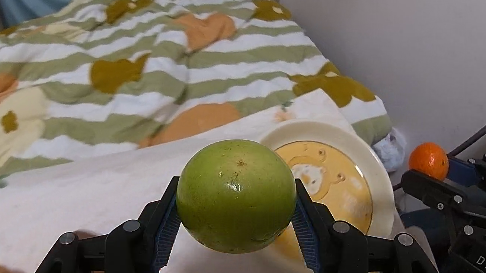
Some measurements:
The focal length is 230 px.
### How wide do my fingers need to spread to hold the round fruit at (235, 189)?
46mm or so.

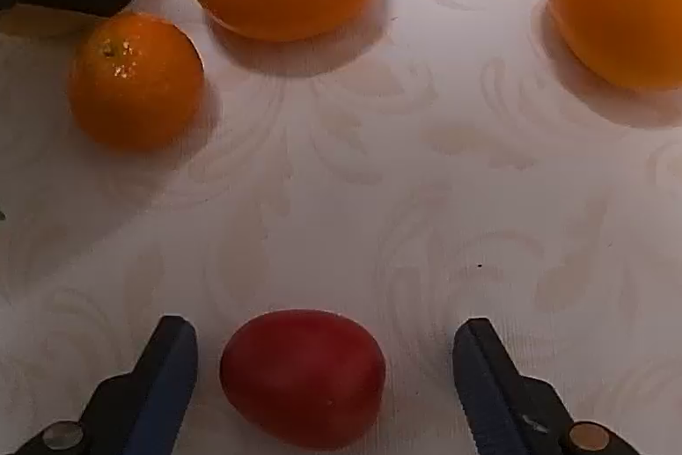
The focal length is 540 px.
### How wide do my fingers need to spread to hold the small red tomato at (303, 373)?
34mm or so.

